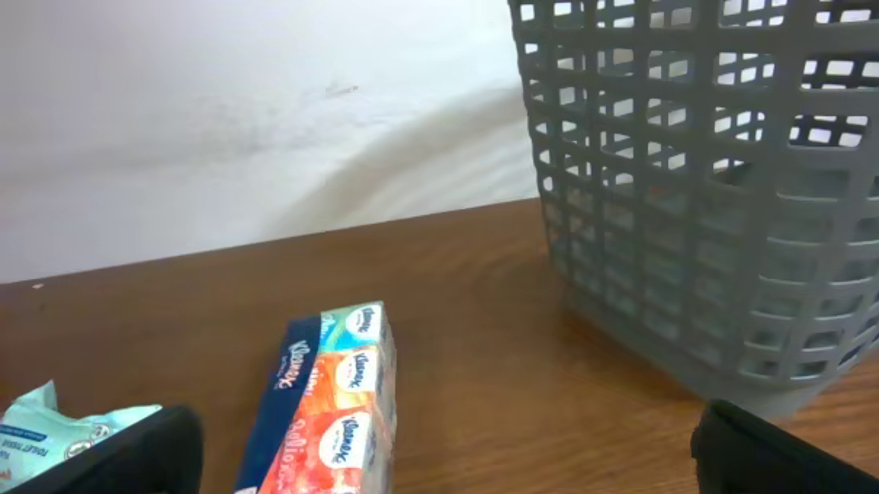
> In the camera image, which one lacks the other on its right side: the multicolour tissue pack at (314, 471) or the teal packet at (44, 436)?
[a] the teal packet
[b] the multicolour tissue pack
[b]
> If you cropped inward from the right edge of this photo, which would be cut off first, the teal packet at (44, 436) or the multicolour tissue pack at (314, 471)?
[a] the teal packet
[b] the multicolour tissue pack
[b]
